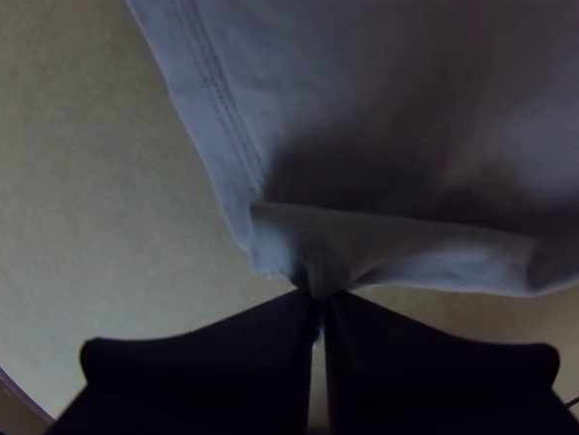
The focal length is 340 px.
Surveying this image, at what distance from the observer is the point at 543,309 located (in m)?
0.14

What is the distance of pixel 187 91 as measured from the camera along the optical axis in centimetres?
9.5

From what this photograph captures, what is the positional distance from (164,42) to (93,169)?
0.184 feet

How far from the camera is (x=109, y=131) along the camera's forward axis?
4.20 inches

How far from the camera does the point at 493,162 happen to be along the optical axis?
3.87 inches

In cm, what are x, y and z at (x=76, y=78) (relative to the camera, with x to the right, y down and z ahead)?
(-7.8, -4.9, 9.8)

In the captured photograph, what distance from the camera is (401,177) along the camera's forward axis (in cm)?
10.3

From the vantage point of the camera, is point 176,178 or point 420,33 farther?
point 176,178

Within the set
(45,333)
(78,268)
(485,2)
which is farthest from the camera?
(45,333)

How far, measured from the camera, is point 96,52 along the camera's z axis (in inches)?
3.70

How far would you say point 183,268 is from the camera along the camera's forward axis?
131mm

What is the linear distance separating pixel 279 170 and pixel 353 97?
3.2 cm

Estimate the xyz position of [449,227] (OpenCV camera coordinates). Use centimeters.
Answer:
(5.5, 0.4, 10.9)

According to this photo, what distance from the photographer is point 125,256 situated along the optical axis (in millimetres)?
131

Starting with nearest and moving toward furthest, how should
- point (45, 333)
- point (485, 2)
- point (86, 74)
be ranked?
point (485, 2) < point (86, 74) < point (45, 333)

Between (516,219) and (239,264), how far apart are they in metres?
0.11

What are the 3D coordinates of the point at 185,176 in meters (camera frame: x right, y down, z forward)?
(-0.036, -0.014, 0.113)

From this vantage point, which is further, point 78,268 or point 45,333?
point 45,333

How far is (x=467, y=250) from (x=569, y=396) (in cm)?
22.9

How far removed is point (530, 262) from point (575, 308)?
0.07m

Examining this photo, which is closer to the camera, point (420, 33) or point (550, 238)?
point (420, 33)

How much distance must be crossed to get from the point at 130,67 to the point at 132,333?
0.12 metres

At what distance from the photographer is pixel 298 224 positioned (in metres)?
0.10
